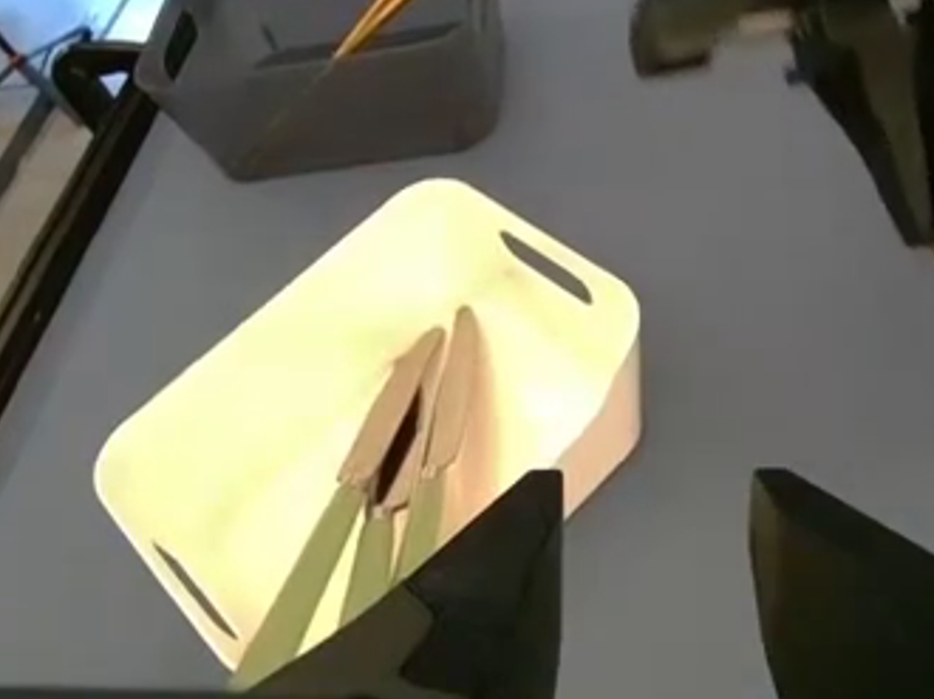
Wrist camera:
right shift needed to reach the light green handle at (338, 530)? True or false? False
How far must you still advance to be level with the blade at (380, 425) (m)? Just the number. 0.26
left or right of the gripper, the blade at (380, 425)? left
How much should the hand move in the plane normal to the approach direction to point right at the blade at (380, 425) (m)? left: 0.09; down: 0.11
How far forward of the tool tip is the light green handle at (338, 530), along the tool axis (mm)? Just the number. 199
